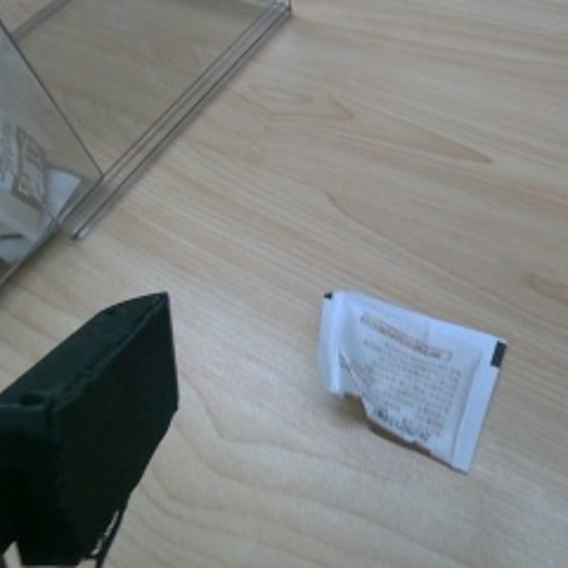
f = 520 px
[INFO] measured depth of the thin white sachet scrap seen at (405, 360) (centimetres): 18.1
[INFO] the thin white sachet scrap seen at (405, 360) width, estimated (centimetres): 5.9
